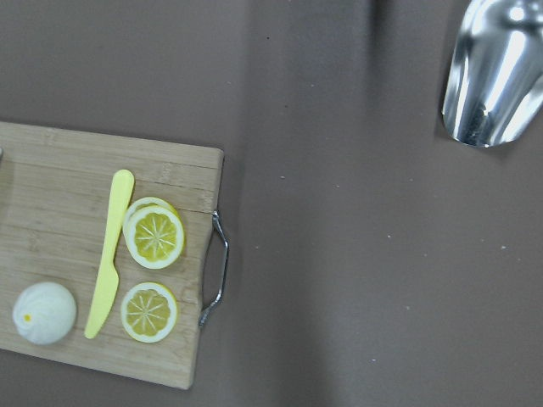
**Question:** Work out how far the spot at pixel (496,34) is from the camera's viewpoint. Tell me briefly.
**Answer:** Somewhere near 13.3 inches.

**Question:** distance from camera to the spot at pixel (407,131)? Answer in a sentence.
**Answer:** Its depth is about 14.9 inches.

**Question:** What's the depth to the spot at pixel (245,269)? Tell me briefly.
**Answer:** Estimated at 15.6 inches.

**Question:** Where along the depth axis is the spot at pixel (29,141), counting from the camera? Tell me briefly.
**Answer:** 16.5 inches, roughly.

